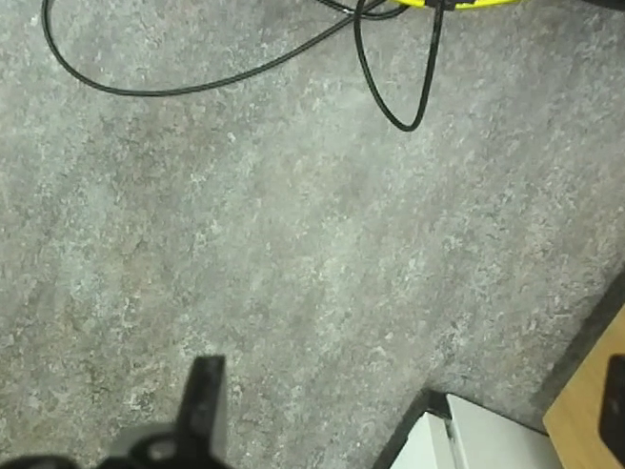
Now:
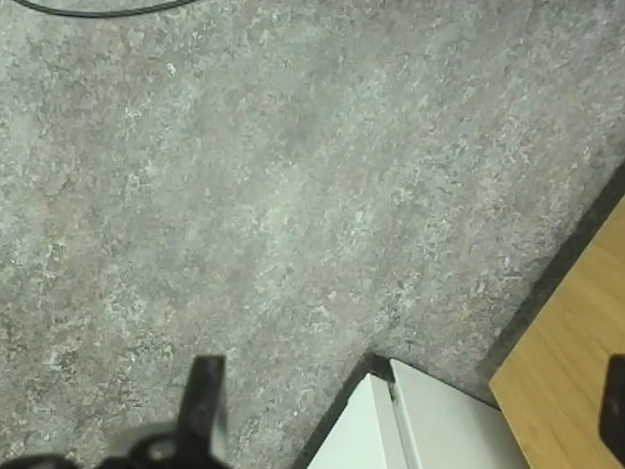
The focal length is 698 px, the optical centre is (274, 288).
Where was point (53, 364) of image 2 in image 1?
[133, 404]
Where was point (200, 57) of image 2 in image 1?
[258, 126]
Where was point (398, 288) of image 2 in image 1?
[452, 328]
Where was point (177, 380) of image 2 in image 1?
[246, 416]
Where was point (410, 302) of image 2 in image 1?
[463, 341]
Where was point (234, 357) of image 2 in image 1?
[299, 394]
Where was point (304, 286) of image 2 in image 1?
[362, 328]
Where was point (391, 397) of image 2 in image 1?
[447, 432]
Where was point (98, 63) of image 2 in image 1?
[165, 135]
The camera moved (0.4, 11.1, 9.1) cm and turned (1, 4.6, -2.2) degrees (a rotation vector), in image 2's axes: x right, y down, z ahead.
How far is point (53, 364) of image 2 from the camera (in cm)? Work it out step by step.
Match in image 1: (133, 404)
Lens distortion: small
With the camera's turn undone = (133, 404) rotated by (-1, -4.6, 2.2) degrees = (68, 412)
Disparity in y = 412 − 364 = 48 px
Pixels from centre = 412 − 288 = 124 px
Depth = (focal length × move down − pixels from centre × move ahead) / disparity = (698 × 11.1 − 124 × 9.1) / 48 = (7747.8 − 1128.4) / 48 = 6619.4 / 48 = 137.9 cm
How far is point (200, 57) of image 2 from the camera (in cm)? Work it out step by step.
Match in image 1: (258, 126)
Lens distortion: small
With the camera's turn undone = (258, 126) rotated by (-1, -4.6, 2.2) degrees = (208, 136)
Disparity in y = 136 − 57 = 79 px
Pixels from centre = 136 − 288 = -152 px
Depth = (focal length × move down − pixels from centre × move ahead) / disparity = (698 × 11.1 − (-152) × 9.1) / 79 = (7747.8 − (-1383.2)) / 79 = 9131 / 79 = 115.6 cm
